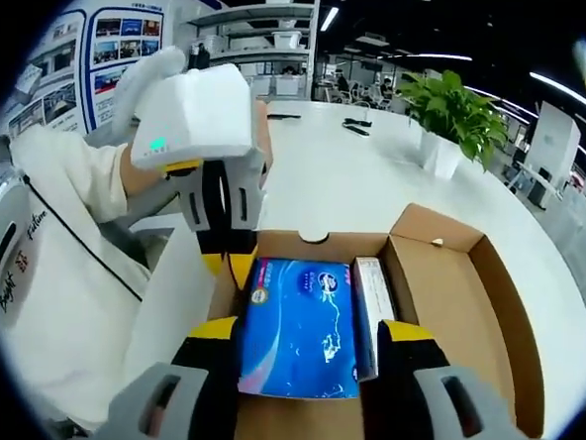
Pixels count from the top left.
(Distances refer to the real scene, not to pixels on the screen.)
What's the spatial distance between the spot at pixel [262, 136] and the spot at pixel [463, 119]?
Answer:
22.1 inches.
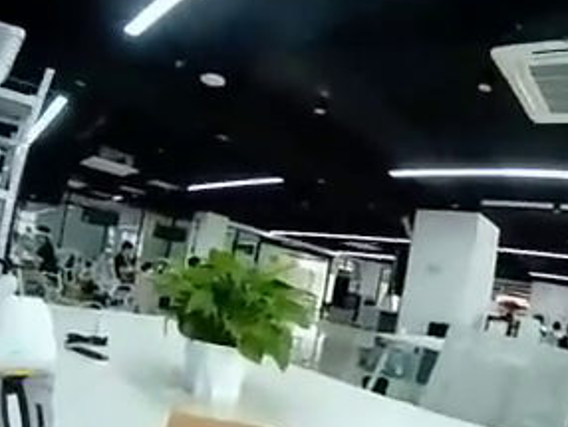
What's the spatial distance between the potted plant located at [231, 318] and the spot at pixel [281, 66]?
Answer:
107.6 inches.
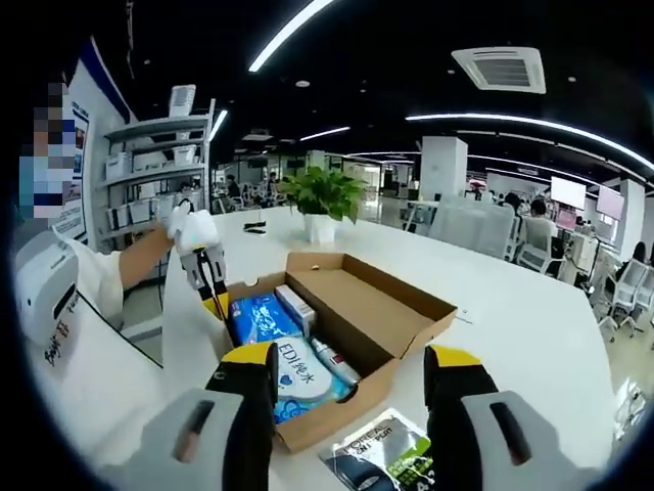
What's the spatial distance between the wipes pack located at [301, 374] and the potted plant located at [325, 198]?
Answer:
28.2 inches.
